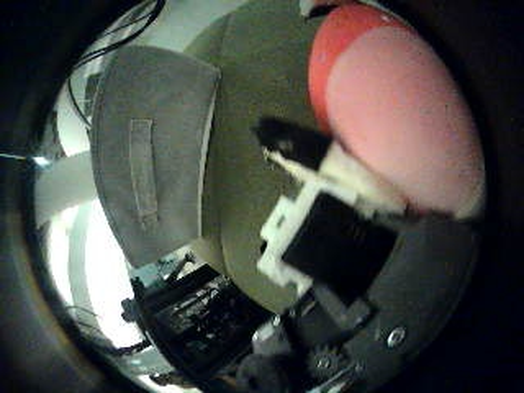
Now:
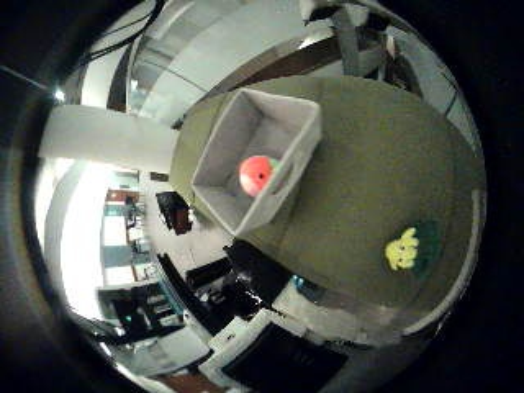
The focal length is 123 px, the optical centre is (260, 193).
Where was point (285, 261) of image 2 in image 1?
[238, 286]
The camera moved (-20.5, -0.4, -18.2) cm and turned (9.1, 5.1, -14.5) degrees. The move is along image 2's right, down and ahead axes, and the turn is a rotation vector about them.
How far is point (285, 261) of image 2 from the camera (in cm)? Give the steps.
Same point in image 1: (238, 286)
Lens distortion: too large to triangulate
Depth ≈ 37.2 cm
